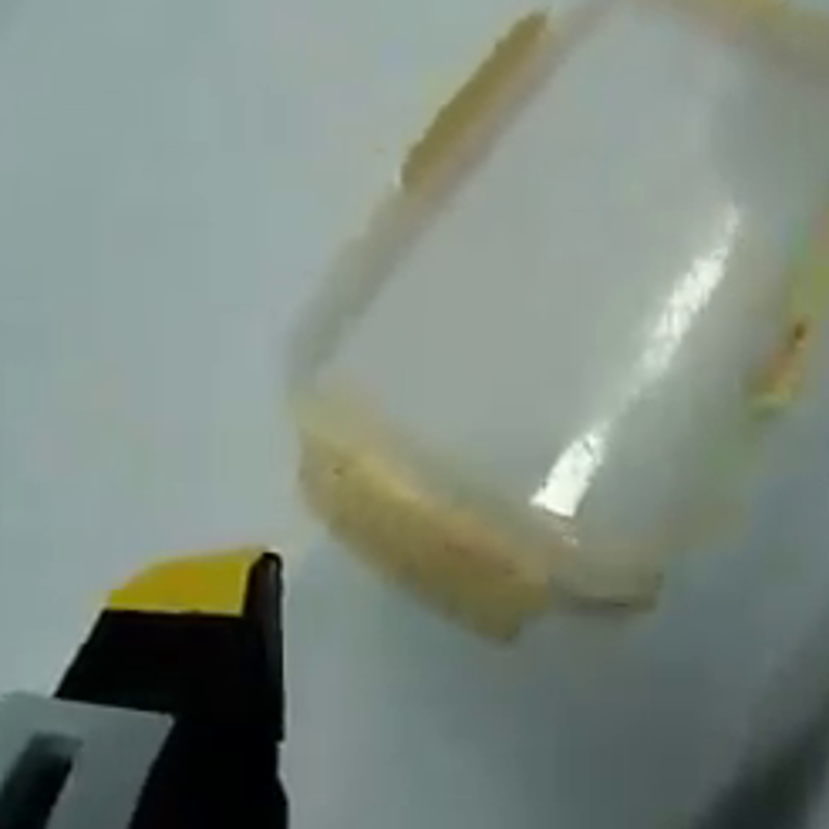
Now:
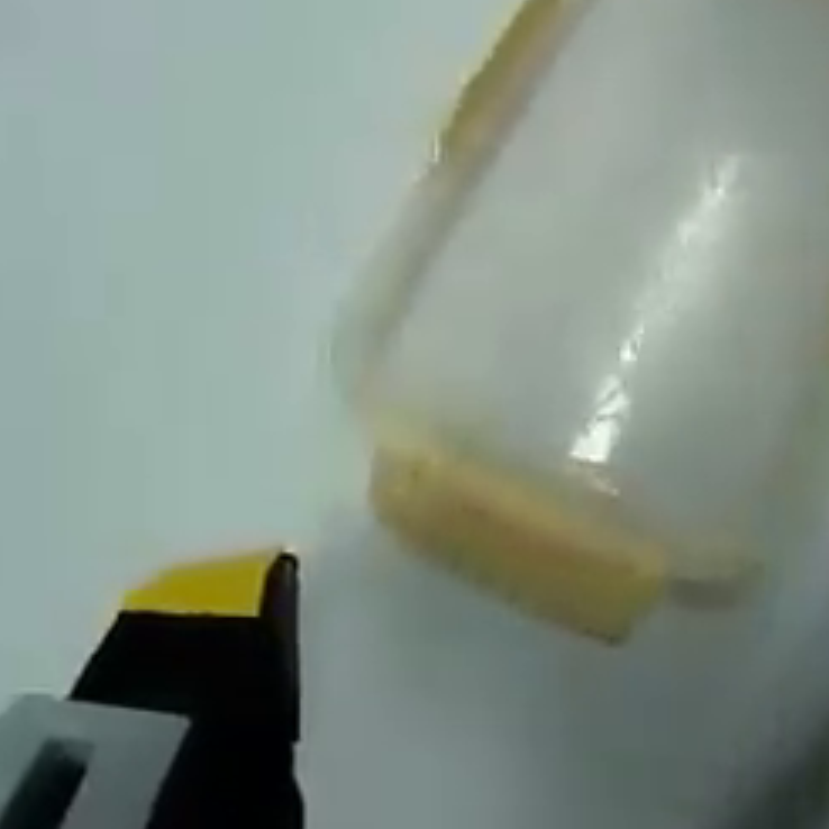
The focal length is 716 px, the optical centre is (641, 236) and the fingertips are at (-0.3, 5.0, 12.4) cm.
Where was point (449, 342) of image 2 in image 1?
[386, 357]
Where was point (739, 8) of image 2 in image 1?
[700, 81]
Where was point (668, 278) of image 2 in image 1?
[599, 317]
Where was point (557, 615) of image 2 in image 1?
[462, 615]
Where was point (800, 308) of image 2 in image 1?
[719, 355]
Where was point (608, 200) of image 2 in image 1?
[552, 243]
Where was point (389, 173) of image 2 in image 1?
[361, 192]
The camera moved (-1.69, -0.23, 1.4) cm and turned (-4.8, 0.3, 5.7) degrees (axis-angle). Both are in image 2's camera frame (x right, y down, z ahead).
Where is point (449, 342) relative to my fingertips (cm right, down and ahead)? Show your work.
In image 1: (386, 357)
Lens distortion: too large to triangulate
Depth ~ 15.6 cm
Right of the camera = (x - centre x) * depth / focal length = (449 - 641) * 15.6 / 716 = -4.2 cm
Down from the camera = (y - centre y) * depth / focal length = (342 - 236) * 15.6 / 716 = 2.3 cm
From the fingertips = (right, down, depth) - fingertips = (-4.2, 2.3, 15.6) - (-0.3, 5.0, 12.4) = (-3.9, -2.7, 3.2) cm
Between the fingers? no
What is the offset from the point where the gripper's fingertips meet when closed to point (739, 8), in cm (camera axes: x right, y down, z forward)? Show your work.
In image 1: (700, 81)
Lens distortion: small
Corrected for the turn = (700, 81) rotated by (4.8, -0.3, -5.7) degrees = (678, 12)
Shift in x = 678 - 739 = -61 px
Pixels from centre = 678 - 641 = 37 px
Depth = (focal length * move right - pixels from centre * move ahead) / shift = (716 * (-1.69) - 37 * 1.4) / (-61) = (-1210.04 - 51.8) / (-61) = -1261.84 / (-61) = 20.7 cm
Right of the camera ~ 3.0 cm
Down from the camera ~ -6.9 cm
From the fingertips = (right, down, depth) - fingertips = (3.0, -6.9, 20.7) - (-0.3, 5.0, 12.4) = (3.3, -11.9, 8.3) cm
Between the fingers? no
